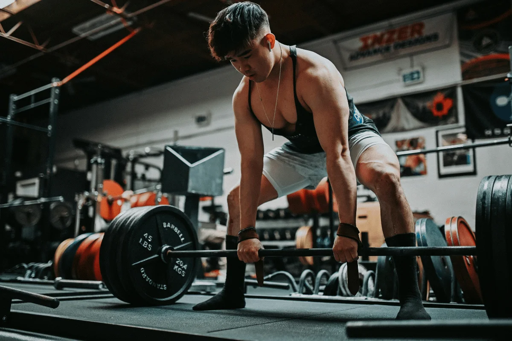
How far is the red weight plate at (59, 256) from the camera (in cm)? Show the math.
Edges: (71, 237), (55, 276)
Actual size ≈ 39.5 cm
Size in the image = √((71 − 55)² + (276 − 237)²) = 42 px
Focal length ≈ 430 px
Distance = focal length × actual size / size in the image = 430 × 39.5 / 42 = 404.4 cm
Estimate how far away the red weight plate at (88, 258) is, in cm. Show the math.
Edges: (92, 233), (91, 280)
Actual size ≈ 38.1 cm
Size in the image = √((92 − 91)² + (280 − 233)²) = 47 px
Distance = focal length × actual size / size in the image = 430 × 38.1 / 47 = 348.6 cm
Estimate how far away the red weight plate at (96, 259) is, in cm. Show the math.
Edges: (97, 233), (96, 280)
Actual size ≈ 38.2 cm
Size in the image = √((97 − 96)² + (280 − 233)²) = 47 px
Distance = focal length × actual size / size in the image = 430 × 38.2 / 47 = 349.5 cm
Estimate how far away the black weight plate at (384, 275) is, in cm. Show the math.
Edges: (386, 256), (386, 299)
Actual size ≈ 26.7 cm
Size in the image = 299 − 256 = 43 px
Distance = focal length × actual size / size in the image = 430 × 26.7 / 43 = 267.0 cm
